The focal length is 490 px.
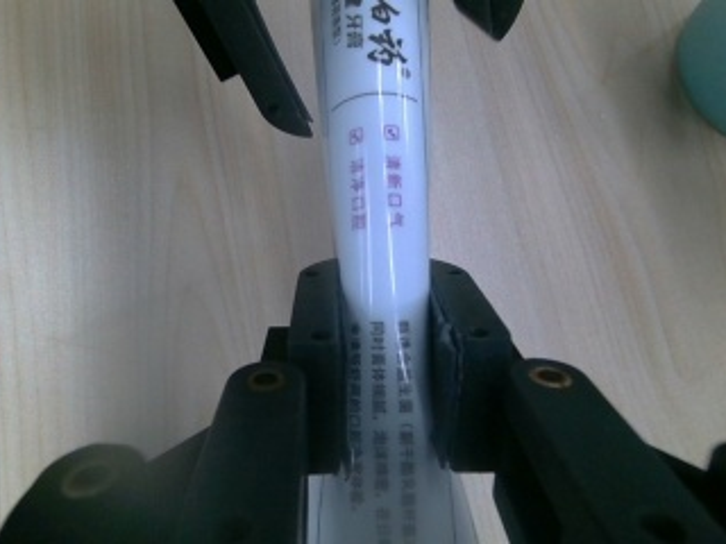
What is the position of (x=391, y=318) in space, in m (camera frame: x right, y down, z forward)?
(0.004, 0.007, 0.079)

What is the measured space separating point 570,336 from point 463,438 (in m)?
0.112

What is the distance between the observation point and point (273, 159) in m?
0.184

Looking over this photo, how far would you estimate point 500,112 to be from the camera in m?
0.191

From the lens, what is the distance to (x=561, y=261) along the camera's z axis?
7.05 inches

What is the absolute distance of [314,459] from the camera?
0.077 metres

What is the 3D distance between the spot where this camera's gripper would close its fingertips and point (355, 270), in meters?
0.035

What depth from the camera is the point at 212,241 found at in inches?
6.96

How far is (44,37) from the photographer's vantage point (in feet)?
0.634

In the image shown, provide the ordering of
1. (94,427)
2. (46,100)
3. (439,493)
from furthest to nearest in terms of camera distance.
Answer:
(46,100) > (94,427) > (439,493)

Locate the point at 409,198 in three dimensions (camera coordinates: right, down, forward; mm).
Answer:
(7, -12, 78)

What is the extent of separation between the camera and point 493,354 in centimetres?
7.3

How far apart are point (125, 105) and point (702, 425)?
0.776 ft

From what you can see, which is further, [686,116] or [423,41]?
[686,116]

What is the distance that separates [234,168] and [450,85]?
0.090m

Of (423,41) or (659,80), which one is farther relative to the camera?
(659,80)

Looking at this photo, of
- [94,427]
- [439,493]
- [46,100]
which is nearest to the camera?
[439,493]

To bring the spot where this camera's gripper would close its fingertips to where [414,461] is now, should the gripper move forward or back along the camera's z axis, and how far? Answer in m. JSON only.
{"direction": "back", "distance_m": 0.032}

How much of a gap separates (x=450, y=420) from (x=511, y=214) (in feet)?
0.399

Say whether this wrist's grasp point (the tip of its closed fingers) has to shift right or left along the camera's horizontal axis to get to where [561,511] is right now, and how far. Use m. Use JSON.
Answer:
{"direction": "right", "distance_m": 0.019}

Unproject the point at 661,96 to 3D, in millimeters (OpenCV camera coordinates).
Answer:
(114, -68, 194)

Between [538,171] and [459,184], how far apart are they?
1.19 inches

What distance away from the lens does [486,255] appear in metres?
0.179

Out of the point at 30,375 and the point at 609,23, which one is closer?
the point at 30,375

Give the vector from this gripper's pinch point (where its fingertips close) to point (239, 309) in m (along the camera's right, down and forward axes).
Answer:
(-0.047, 0.007, 0.059)

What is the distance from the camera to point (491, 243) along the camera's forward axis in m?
0.180

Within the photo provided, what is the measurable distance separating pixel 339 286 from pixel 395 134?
0.027 meters
